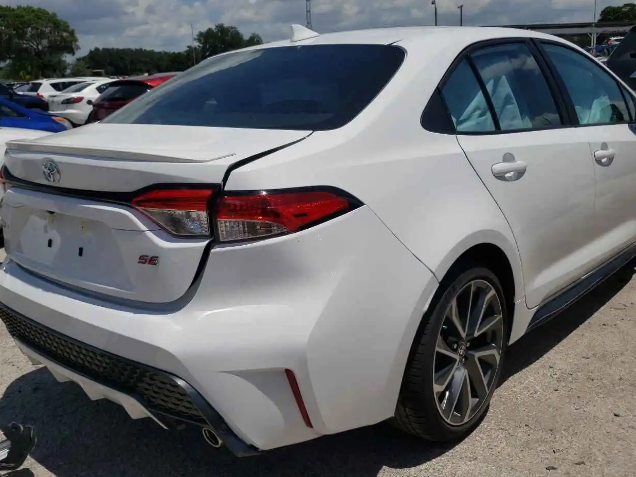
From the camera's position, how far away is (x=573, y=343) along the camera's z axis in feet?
12.4

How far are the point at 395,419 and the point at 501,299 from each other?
2.30 ft

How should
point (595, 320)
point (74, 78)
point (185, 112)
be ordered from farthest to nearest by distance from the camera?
point (74, 78)
point (595, 320)
point (185, 112)

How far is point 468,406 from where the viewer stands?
9.18ft

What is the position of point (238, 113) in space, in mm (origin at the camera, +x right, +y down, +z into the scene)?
(-306, -480, 2710)

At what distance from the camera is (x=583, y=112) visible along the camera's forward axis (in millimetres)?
3748

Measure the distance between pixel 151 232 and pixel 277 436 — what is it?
0.75 metres

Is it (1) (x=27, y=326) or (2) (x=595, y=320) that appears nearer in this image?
(1) (x=27, y=326)

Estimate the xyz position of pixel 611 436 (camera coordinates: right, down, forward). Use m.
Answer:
(1.18, 0.80, 2.84)

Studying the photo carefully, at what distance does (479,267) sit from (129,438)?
1.63 meters

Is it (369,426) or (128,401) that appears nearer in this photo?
(128,401)

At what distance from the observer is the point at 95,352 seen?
2315mm

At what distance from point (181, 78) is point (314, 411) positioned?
191 cm

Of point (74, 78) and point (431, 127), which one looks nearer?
point (431, 127)

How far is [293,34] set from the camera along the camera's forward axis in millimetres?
3445

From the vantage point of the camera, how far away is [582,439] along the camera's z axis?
2.82 metres

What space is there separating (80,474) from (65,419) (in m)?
0.49

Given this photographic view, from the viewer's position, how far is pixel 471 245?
2607mm

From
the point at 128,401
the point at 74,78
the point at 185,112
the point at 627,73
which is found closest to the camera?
the point at 128,401

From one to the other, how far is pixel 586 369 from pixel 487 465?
1054 millimetres

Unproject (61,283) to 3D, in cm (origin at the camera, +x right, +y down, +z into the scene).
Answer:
(-92, 16, 253)

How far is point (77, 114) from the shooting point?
5448mm

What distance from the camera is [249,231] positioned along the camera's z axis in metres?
2.11
